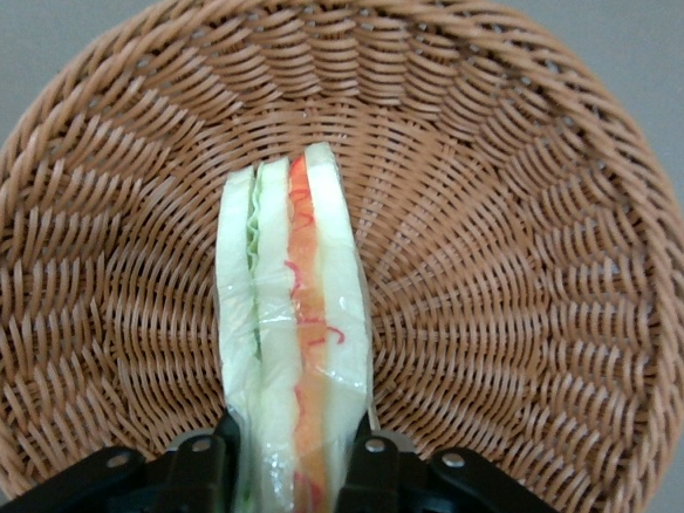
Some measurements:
pixel 212,504 camera depth:
9 centimetres
pixel 225,25 distance from lens:
17 centimetres
spatial distance pixel 234,137 to pixel 463,490:
17 centimetres
